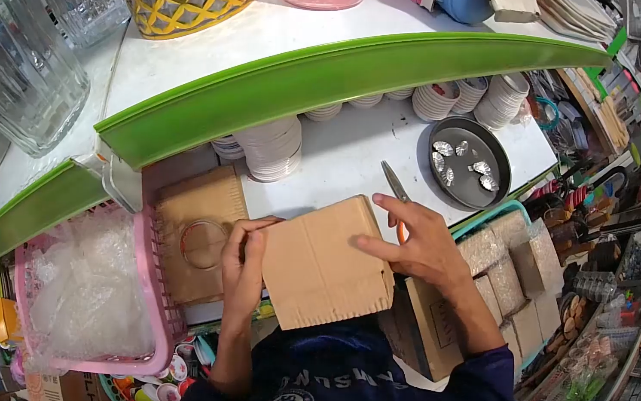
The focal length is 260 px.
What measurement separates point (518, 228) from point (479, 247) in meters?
0.152

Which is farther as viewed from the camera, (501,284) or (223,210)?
(501,284)

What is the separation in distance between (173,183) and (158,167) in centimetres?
5.4

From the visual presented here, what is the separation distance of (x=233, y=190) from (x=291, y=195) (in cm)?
10.7

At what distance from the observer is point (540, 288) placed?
16.80 inches

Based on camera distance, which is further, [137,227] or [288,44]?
[137,227]

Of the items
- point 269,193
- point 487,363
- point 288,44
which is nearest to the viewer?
point 288,44

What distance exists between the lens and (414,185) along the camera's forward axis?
49.0 centimetres

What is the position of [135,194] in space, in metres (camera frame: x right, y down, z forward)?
(-0.115, -0.002, 0.134)

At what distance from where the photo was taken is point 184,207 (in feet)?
1.307

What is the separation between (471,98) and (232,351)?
2.134 ft

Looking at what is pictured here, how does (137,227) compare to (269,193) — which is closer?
(137,227)

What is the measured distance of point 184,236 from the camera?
0.378 meters

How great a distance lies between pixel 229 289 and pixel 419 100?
49.9cm

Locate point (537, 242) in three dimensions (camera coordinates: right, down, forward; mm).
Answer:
(495, 108, 444)

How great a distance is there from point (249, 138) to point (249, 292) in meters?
0.221

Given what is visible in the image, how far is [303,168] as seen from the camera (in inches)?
19.50

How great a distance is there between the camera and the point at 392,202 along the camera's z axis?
25.8 centimetres

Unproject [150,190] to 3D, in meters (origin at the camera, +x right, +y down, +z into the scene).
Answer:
(-0.305, -0.014, 0.404)

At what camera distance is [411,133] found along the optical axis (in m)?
0.533

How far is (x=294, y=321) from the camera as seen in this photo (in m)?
0.274

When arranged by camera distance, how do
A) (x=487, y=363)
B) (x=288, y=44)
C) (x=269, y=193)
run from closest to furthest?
1. (x=288, y=44)
2. (x=487, y=363)
3. (x=269, y=193)

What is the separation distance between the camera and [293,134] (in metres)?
0.406
